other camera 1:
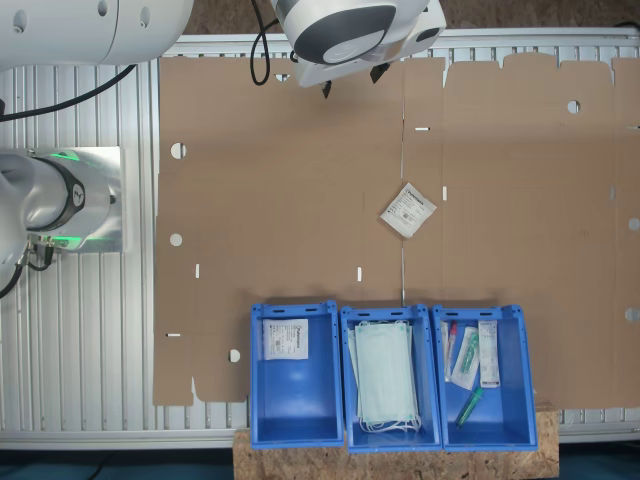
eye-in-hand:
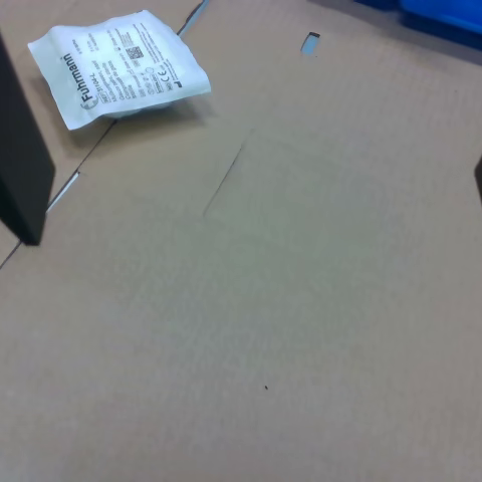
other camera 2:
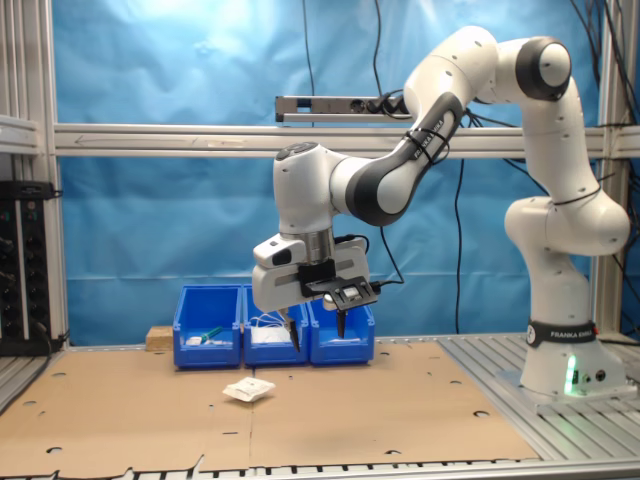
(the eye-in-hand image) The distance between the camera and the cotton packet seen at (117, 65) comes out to thirty-five centimetres.
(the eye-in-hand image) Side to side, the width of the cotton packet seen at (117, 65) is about eight centimetres.
